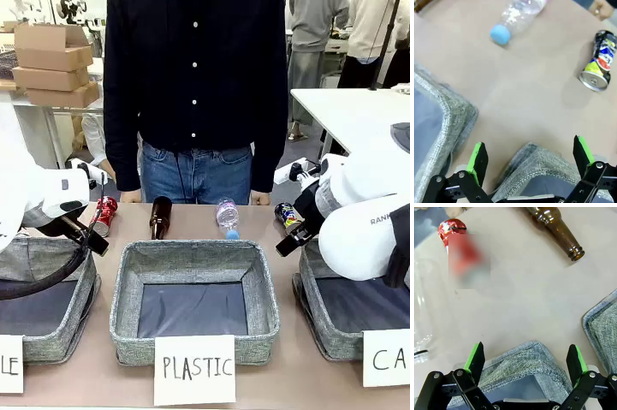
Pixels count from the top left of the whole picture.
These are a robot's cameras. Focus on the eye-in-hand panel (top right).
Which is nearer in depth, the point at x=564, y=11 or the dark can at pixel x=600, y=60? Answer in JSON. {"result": "dark can at pixel x=600, y=60"}
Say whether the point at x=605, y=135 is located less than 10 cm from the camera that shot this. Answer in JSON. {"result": false}
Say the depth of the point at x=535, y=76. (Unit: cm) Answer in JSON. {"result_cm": 25.4}
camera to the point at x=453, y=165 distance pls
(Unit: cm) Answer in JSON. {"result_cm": 22.6}
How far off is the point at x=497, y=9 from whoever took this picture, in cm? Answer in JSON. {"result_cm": 25.7}
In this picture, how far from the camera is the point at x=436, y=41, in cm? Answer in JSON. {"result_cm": 24.1}
